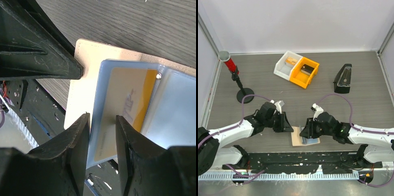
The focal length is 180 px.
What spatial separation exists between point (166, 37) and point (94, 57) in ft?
0.21

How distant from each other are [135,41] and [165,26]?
31mm

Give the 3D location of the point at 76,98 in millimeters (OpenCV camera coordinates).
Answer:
(-22, 1, 185)

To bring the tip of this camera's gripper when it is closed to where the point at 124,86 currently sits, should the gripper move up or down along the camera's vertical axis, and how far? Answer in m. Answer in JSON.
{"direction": "up", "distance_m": 0.027}

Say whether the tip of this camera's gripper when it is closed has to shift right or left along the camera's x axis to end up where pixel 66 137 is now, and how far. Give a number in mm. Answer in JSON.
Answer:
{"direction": "left", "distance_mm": 20}

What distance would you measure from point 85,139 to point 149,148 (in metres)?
0.06

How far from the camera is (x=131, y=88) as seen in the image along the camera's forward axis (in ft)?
0.48

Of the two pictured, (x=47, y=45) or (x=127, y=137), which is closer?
(x=127, y=137)

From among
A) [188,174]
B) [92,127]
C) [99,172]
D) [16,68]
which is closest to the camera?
[188,174]

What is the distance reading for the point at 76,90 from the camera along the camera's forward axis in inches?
7.17

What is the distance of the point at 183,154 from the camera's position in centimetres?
3.3

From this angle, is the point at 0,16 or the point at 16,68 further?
the point at 16,68

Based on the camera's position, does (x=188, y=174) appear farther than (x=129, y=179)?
No

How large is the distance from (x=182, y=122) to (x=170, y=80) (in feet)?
0.12

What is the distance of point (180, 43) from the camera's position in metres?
0.14

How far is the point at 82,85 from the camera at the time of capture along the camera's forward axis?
0.17 m

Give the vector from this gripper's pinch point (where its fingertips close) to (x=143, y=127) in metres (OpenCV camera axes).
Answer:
(0.044, 0.013, 0.029)

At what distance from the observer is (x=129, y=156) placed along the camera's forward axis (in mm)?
72

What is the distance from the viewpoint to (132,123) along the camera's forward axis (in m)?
0.17

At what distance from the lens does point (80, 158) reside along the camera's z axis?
9.9cm

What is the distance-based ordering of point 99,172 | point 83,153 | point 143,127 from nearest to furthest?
1. point 83,153
2. point 143,127
3. point 99,172

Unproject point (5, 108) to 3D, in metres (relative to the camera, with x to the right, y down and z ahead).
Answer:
(-0.216, 0.024, 0.421)

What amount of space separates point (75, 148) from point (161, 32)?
0.13 meters

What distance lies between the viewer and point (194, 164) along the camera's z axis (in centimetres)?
3.2

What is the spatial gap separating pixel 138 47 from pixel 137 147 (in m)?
0.12

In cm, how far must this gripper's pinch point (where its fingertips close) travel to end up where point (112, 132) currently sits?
1.6

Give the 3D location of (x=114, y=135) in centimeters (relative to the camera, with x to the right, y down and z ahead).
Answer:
(1.5, 3.3, 15.7)
